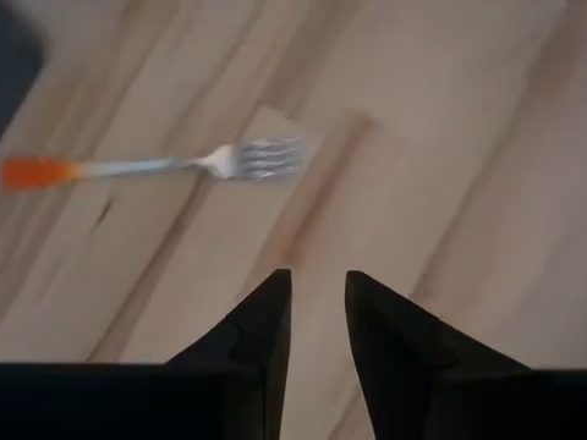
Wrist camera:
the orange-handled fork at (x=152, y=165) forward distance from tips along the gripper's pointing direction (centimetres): 13.0
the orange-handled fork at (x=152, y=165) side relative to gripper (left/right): left
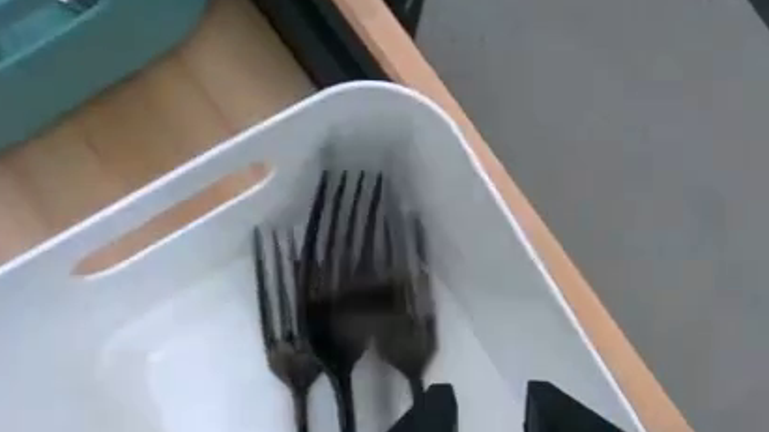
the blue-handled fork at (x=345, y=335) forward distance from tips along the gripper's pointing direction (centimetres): 9.7
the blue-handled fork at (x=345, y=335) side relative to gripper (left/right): left
